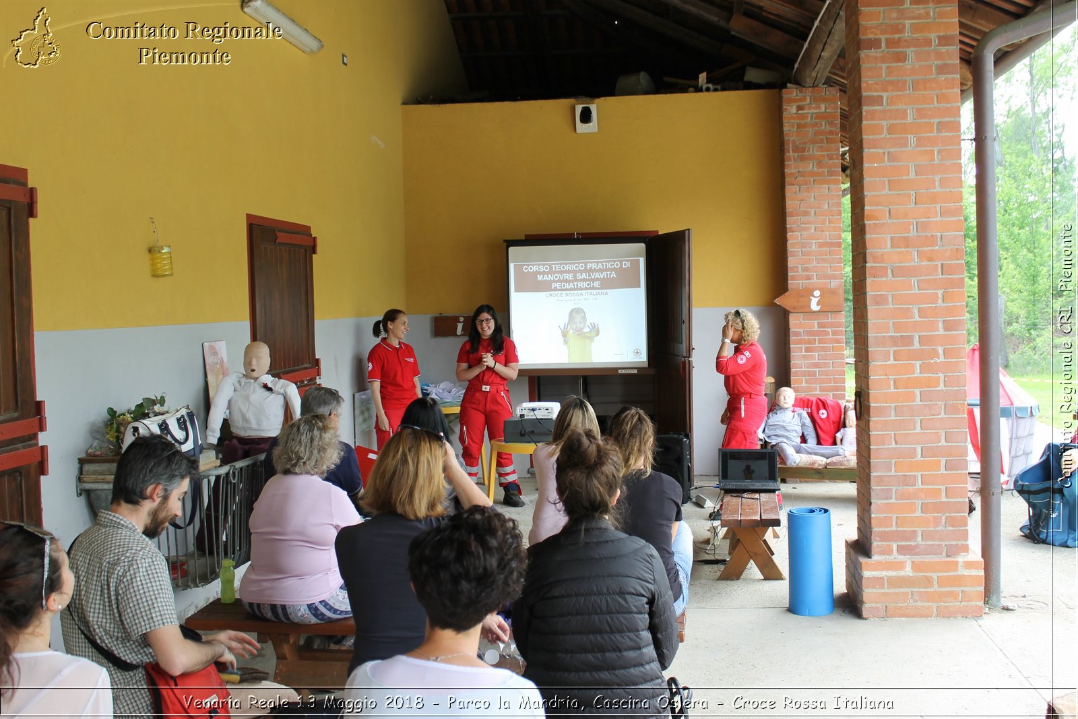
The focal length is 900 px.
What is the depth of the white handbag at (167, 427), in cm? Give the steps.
Opposite edges: (123, 439), (202, 447)
Actual size ≈ 39.5 cm
Apparent size = sqrt((202 - 123)^2 + (447 - 439)^2) = 79 px
Distance = focal length * actual size / apparent size = 900 * 39.5 / 79 = 450.0 cm
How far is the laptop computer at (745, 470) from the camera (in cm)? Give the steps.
Opposite edges: (719, 470), (778, 470)
Actual size ≈ 35.4 cm
Apparent size = 778 - 719 = 59 px
Distance = focal length * actual size / apparent size = 900 * 35.4 / 59 = 540.0 cm
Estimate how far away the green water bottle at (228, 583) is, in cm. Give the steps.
Opposite edges: (226, 558), (228, 603)
Actual size ≈ 16.9 cm
Apparent size = sqrt((228 - 226)^2 + (603 - 558)^2) = 45 px
Distance = focal length * actual size / apparent size = 900 * 16.9 / 45 = 338.0 cm
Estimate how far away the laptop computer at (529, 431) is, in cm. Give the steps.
Opposite edges: (503, 429), (552, 431)
Actual size ≈ 38.5 cm
Apparent size = sqrt((552 - 503)^2 + (431 - 429)^2) = 49 px
Distance = focal length * actual size / apparent size = 900 * 38.5 / 49 = 707.1 cm
